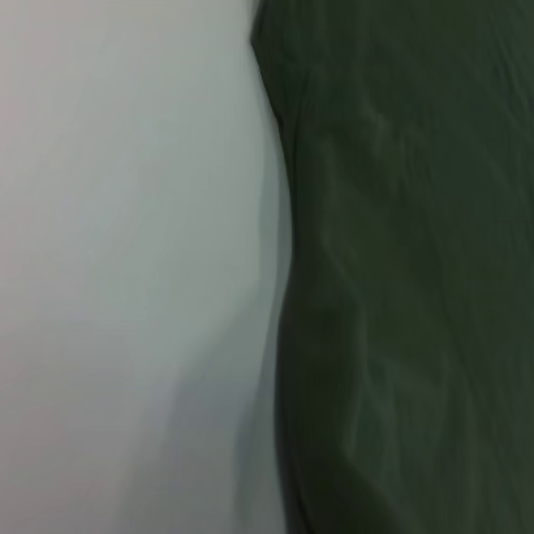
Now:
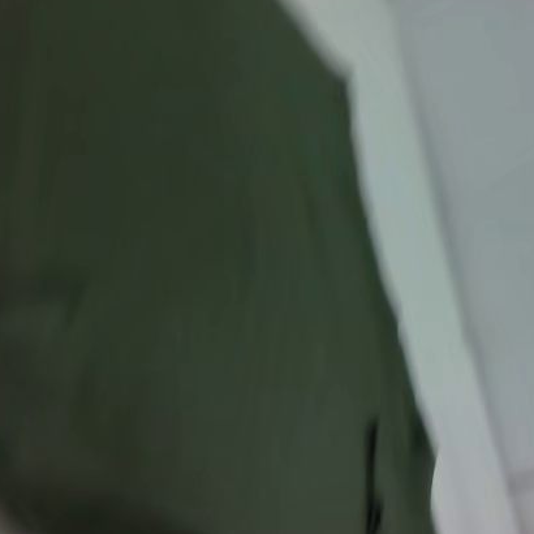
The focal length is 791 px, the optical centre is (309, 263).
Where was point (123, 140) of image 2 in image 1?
[467, 269]
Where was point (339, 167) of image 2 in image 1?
out of view
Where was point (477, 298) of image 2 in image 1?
out of view
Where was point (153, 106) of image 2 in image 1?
[492, 234]
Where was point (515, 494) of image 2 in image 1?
out of view
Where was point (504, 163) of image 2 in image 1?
out of view
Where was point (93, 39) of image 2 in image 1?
[443, 163]
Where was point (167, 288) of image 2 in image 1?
[508, 443]
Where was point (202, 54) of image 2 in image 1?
[532, 181]
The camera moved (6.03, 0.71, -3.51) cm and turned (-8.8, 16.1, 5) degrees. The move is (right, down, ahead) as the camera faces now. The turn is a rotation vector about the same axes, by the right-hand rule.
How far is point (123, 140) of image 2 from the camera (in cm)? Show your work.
In image 1: (467, 269)
Lens distortion: small
Corrected for the turn = (467, 269) rotated by (8.8, -16.1, -5) degrees = (237, 143)
Disparity in x = 237 - 123 = 114 px
Pixels from centre = 237 - 309 = -72 px
Depth = (focal length * move right - pixels from centre * move ahead) / disparity = (791 * 6.03 - (-72) * (-3.51)) / 114 = (4769.73 - 252.72) / 114 = 4517.01 / 114 = 39.6 cm
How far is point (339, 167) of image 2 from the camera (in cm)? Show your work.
In image 1: out of view, so can't triangulate
Depth by eye: about 71.5 cm
